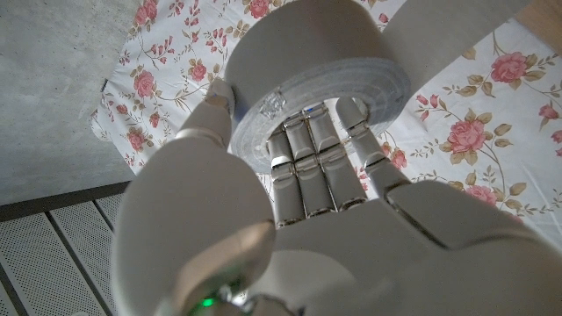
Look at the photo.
> Checking: how far is the point at 344,29 from my camera right now?
Options: 23 mm | 47 mm | 95 mm
95 mm
> How much greater is the camera distance to the point at 70,73 than to the point at 243,72?
Options: 192 mm | 600 mm | 411 mm | 281 mm
600 mm
> Looking at this photo, what's the depth of the point at 250,134?
Options: 113 mm | 73 mm
113 mm
